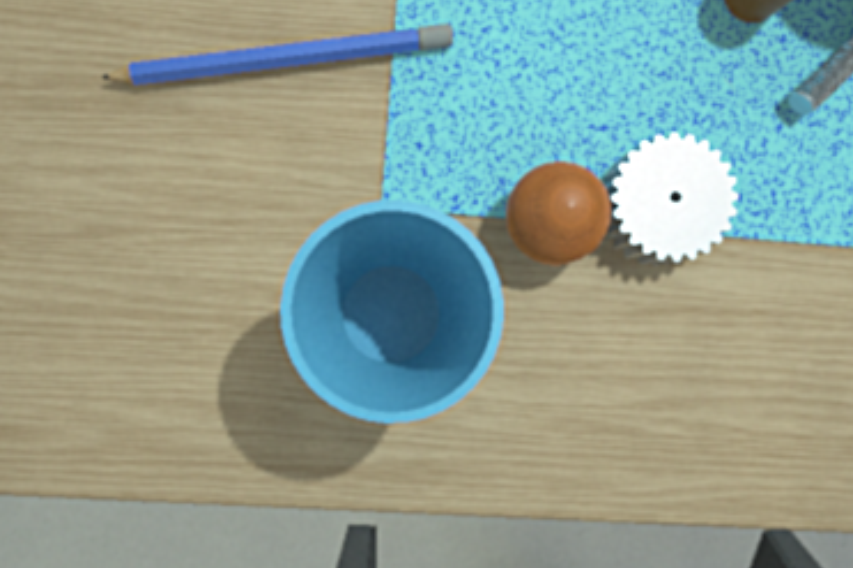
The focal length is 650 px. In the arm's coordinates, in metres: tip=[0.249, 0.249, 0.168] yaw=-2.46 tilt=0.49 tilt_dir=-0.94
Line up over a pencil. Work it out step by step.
Pencil: pixel (286, 56)
Spot straight below the gripper: (463, 419)
Gap right in the picture: about -0.074 m
Gap up in the picture: about 0.147 m
Picture right, in the arm's axes = (cos(yaw), sin(yaw)) = (cos(-2.46), sin(-2.46)) = (-0.777, -0.630)
Picture up, in the arm's axes = (-sin(yaw), cos(yaw)) = (0.630, -0.777)
Move = gap right * picture right + gap up * picture up = -0.074 * (-0.777, -0.630) + 0.147 * (0.630, -0.777) = (0.150, -0.068) m
New position = tip + move = (0.249, 0.249) + (0.150, -0.068) = (0.399, 0.181) m
Length of the move = sqrt(0.150^2 + (-0.068)^2) = 0.165 m
Lined up to begin with (within 0.02 m)? 0.165 >= 0.02, so no
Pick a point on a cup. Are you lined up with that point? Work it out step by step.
Cup: pixel (392, 311)
Spot straight below the gripper: (463, 419)
Gap right in the picture: about -0.030 m
Gap up in the picture: about 0.045 m
Picture right, in the arm's axes = (cos(yaw), sin(yaw)) = (cos(-2.46), sin(-2.46)) = (-0.777, -0.630)
Picture up, in the arm's axes = (-sin(yaw), cos(yaw)) = (0.630, -0.777)
Move = gap right * picture right + gap up * picture up = -0.030 * (-0.777, -0.630) + 0.045 * (0.630, -0.777) = (0.052, -0.016) m
New position = tip + move = (0.249, 0.249) + (0.052, -0.016) = (0.301, 0.233) m
Length of the move = sqrt(0.052^2 + (-0.016)^2) = 0.054 m
Lined up (within 0.02 m)? 0.054 >= 0.02, so no
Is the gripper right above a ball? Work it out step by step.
Ball: pixel (557, 212)
Spot straight below the gripper: (463, 419)
Gap right in the picture: about 0.028 m
Gap up in the picture: about 0.080 m
Picture right, in the arm's axes = (cos(yaw), sin(yaw)) = (cos(-2.46), sin(-2.46)) = (-0.777, -0.630)
Picture up, in the arm's axes = (-sin(yaw), cos(yaw)) = (0.630, -0.777)
Move = gap right * picture right + gap up * picture up = 0.028 * (-0.777, -0.630) + 0.080 * (0.630, -0.777) = (0.029, -0.080) m
New position = tip + move = (0.249, 0.249) + (0.029, -0.080) = (0.278, 0.169) m
Length of the move = sqrt(0.029^2 + (-0.080)^2) = 0.085 m
Lined up (within 0.02 m)? 0.085 >= 0.02, so no
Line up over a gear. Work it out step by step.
Gear: pixel (670, 201)
Spot straight below the gripper: (463, 419)
Gap right in the picture: about 0.077 m
Gap up in the picture: about 0.089 m
Picture right, in the arm's axes = (cos(yaw), sin(yaw)) = (cos(-2.46), sin(-2.46)) = (-0.777, -0.630)
Picture up, in the arm's axes = (-sin(yaw), cos(yaw)) = (0.630, -0.777)
Move = gap right * picture right + gap up * picture up = 0.077 * (-0.777, -0.630) + 0.089 * (0.630, -0.777) = (-0.004, -0.118) m
New position = tip + move = (0.249, 0.249) + (-0.004, -0.118) = (0.245, 0.131) m
Length of the move = sqrt((-0.004)^2 + (-0.118)^2) = 0.118 m
Lined up to begin with (within 0.02 m)? 0.118 >= 0.02, so no
